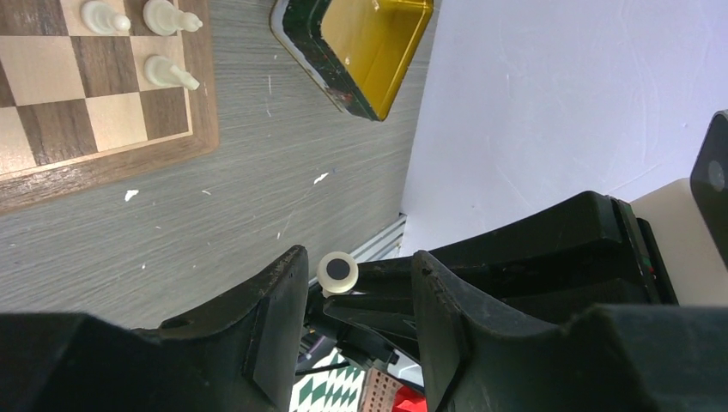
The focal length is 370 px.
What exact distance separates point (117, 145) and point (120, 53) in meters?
0.052

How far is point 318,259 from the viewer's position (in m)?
0.532

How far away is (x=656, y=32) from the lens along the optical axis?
1.616 feet

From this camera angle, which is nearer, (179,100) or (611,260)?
(611,260)

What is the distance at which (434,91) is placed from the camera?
2.186 ft

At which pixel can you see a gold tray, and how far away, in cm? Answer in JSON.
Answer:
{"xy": [369, 43], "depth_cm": 45.2}

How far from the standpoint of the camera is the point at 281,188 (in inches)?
16.05

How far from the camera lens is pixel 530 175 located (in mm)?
631

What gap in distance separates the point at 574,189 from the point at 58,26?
654mm

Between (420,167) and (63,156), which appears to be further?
(420,167)

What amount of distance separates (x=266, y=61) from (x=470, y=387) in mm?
329

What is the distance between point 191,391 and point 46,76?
202 millimetres

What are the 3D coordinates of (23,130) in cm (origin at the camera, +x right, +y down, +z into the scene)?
(-16.7, -3.8, 18.0)

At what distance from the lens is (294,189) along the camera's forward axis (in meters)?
0.429

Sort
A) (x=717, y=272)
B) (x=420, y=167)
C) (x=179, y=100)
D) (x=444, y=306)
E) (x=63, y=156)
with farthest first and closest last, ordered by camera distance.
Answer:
(x=420, y=167)
(x=179, y=100)
(x=63, y=156)
(x=717, y=272)
(x=444, y=306)

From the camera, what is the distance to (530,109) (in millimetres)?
599

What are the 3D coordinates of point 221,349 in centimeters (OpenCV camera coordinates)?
(-2.3, 2.3, 5.9)

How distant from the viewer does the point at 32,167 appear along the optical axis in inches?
7.36
